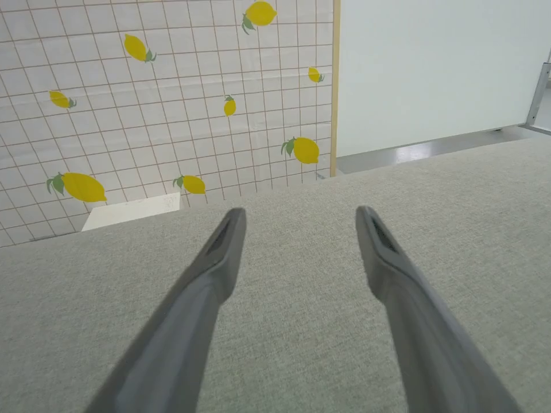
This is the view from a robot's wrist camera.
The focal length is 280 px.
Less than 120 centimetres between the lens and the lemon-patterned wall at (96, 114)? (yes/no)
Yes

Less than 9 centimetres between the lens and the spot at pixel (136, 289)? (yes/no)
No

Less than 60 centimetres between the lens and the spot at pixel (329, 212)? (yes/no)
Yes

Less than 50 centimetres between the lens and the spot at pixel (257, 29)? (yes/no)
No

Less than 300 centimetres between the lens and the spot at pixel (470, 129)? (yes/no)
Yes

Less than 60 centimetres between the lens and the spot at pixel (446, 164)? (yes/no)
Yes

